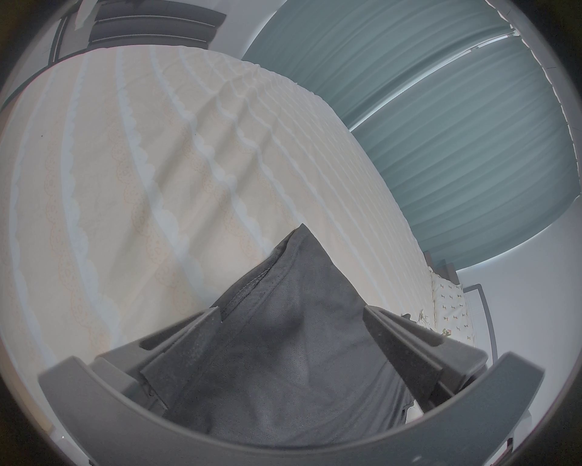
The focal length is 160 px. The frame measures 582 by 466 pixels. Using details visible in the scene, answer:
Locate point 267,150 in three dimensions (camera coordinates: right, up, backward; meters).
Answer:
(-0.036, 0.132, -0.235)

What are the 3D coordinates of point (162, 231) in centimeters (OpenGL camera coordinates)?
(-10.4, 0.1, -10.7)

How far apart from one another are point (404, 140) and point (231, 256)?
1.52 metres

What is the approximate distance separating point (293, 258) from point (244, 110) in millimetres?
277

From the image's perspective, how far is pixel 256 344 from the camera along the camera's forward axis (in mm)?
119

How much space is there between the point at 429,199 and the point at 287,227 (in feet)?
5.10

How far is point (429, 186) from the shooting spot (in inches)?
41.18

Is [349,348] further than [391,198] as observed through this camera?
No

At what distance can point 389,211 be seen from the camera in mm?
682

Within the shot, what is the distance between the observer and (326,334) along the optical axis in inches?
6.70

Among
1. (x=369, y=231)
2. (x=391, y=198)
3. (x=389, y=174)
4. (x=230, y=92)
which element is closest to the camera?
(x=230, y=92)

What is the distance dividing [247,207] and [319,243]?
0.11 metres

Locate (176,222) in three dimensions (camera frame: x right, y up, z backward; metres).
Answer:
(-0.097, 0.008, -0.117)

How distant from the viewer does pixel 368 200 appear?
486mm

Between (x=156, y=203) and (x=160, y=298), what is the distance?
7.9cm

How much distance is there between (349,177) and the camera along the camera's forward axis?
0.44 meters

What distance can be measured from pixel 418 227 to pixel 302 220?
159.8 centimetres

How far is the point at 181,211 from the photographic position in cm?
12.3

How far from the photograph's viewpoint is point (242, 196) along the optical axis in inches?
6.79

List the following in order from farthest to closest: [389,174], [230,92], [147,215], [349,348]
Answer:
1. [389,174]
2. [230,92]
3. [349,348]
4. [147,215]

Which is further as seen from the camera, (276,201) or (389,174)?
(389,174)

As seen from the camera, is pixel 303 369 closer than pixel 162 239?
No

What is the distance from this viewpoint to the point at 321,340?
16.2 cm
